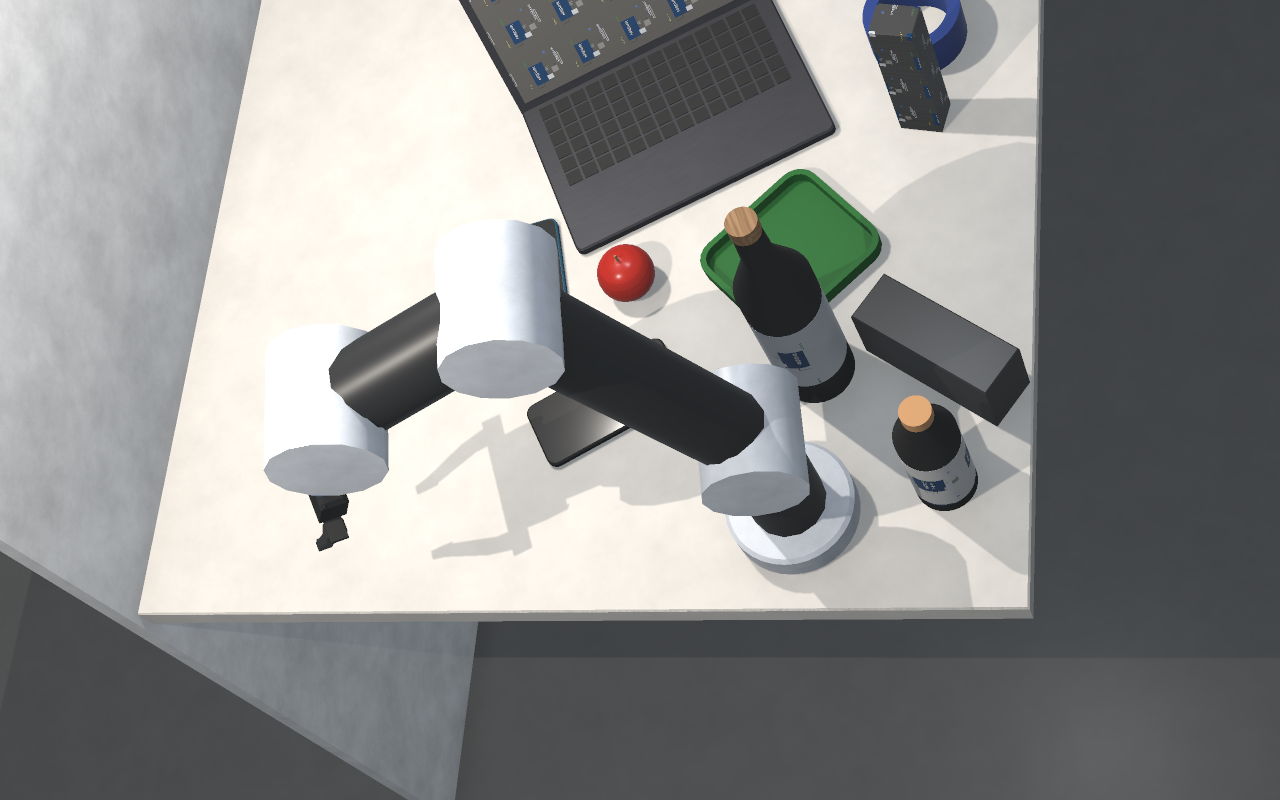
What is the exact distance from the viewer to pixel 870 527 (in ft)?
6.385

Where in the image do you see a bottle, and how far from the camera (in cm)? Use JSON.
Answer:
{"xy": [934, 454], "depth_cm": 182.3}

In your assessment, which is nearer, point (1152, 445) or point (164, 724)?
point (1152, 445)

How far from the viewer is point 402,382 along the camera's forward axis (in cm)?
157.1

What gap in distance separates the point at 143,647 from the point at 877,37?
5.715 ft

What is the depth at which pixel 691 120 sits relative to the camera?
218.8 cm

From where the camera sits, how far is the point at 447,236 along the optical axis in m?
1.570

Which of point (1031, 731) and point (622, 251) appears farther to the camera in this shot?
point (1031, 731)

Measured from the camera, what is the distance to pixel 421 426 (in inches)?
84.46

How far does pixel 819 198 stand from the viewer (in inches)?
83.11

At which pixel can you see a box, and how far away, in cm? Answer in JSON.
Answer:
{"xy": [909, 66], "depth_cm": 200.2}

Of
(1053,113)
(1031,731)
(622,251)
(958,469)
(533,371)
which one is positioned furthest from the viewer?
(1053,113)

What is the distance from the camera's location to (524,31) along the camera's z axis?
86.84 inches

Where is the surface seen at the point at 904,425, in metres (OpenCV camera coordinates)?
(0.233, 0.022, 1.802)

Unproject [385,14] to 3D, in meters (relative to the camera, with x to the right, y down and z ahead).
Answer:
(-0.299, -0.452, 2.397)

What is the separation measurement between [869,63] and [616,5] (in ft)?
0.921

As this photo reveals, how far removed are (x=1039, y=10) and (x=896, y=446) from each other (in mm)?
564

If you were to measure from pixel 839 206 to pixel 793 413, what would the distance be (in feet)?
1.217

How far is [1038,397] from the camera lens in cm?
291.2
